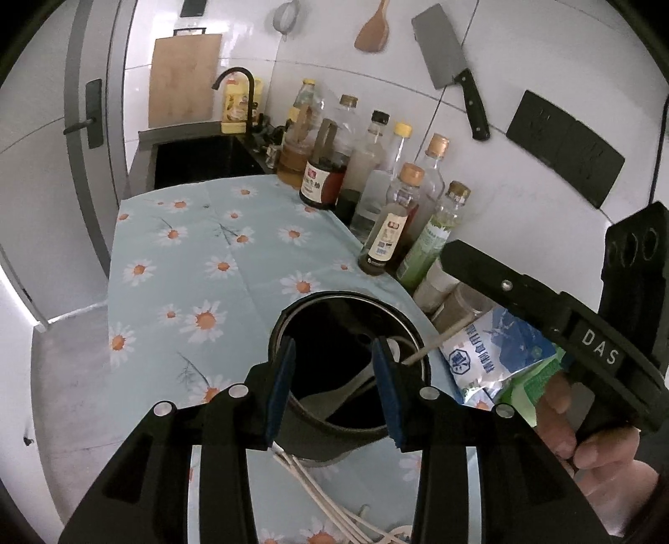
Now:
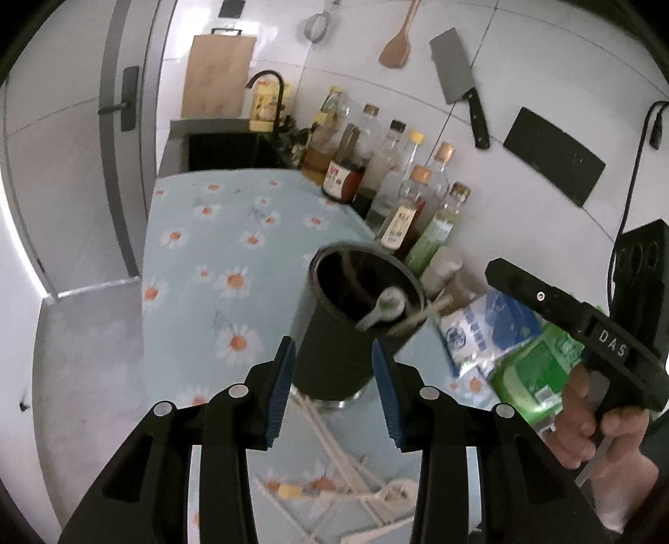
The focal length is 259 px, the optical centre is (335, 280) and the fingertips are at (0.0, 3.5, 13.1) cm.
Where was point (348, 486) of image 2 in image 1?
[348, 539]
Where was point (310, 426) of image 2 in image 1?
[300, 485]
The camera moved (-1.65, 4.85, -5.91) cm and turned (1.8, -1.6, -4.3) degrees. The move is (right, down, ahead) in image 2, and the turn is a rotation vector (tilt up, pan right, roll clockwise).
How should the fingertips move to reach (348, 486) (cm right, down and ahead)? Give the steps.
Match in image 1: (348, 539)
Lens distortion: too large to triangulate
Depth by eye ≈ 21.7 cm
Right of the camera ≈ 1.4 cm
Down from the camera ≈ 22.6 cm
Offset = (right, down, depth) - fingertips = (1.4, 22.6, 21.7) - (0.0, 3.5, 13.1) = (1.4, 19.1, 8.6) cm
Would closing now pinch that exact spot? no
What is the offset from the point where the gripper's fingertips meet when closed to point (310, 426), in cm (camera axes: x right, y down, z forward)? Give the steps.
Match in image 1: (300, 485)
Lens distortion: too large to triangulate
Depth by eye ≈ 26.0 cm
Right of the camera ≈ -2.9 cm
Down from the camera ≈ 16.6 cm
Offset = (right, down, depth) - fingertips = (-2.9, 16.6, 26.0) - (0.0, 3.5, 13.1) = (-2.9, 13.1, 12.9) cm
Would closing now pinch that exact spot? no
